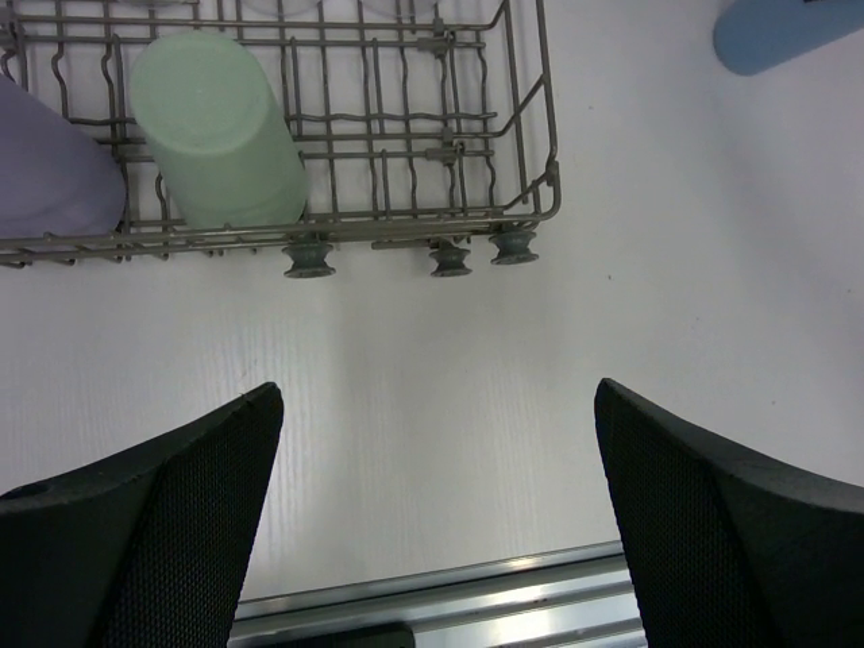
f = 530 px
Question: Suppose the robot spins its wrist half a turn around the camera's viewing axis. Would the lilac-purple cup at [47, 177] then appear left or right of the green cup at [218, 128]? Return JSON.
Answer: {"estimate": "right"}

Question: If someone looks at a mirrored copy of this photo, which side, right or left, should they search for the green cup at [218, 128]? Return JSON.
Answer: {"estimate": "right"}

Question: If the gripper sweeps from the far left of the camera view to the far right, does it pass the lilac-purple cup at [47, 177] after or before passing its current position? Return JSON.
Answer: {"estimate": "before"}

